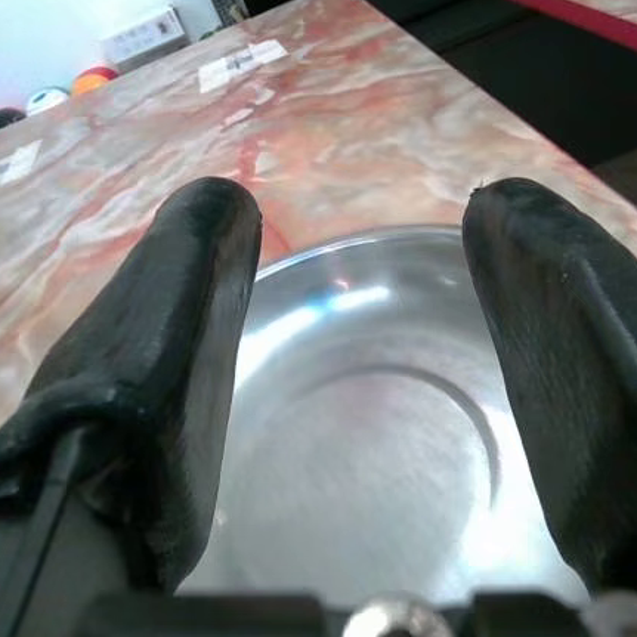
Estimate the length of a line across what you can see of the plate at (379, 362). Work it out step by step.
Real size ≈ 13.3 cm
Endpoints: (378, 233), (382, 592)
Size in pixels = √((382 - 378)² + (592 - 233)²) = 359 px
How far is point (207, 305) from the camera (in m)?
0.065
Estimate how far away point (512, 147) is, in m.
0.336
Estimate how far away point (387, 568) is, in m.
0.176
